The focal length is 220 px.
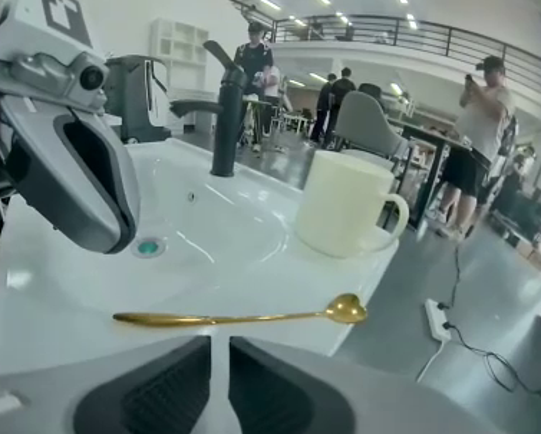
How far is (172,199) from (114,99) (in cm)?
246.1

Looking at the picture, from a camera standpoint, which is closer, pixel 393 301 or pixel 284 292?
pixel 284 292

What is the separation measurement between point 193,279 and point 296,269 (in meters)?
0.170

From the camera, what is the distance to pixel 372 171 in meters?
0.192

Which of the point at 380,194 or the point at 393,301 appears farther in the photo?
the point at 393,301

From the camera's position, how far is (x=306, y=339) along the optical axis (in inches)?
5.19

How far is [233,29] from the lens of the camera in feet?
11.697

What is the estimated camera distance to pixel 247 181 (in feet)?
1.246

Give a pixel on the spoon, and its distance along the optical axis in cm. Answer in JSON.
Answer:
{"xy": [234, 318], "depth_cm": 13.2}

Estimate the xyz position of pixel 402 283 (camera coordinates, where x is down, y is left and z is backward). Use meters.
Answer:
(0.333, -0.700, -1.056)

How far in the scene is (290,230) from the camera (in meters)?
0.263

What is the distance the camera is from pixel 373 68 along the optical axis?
4859 mm

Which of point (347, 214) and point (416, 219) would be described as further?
point (416, 219)

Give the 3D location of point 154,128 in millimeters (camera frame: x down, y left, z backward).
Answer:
(-1088, 1344, -2239)

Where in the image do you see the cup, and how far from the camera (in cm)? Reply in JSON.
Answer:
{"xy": [342, 201], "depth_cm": 19.4}

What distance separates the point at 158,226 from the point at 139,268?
4.29 inches

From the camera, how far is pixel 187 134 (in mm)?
3474

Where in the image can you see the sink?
(62, 291)

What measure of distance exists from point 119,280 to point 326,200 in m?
0.292

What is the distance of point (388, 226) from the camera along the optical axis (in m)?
1.652
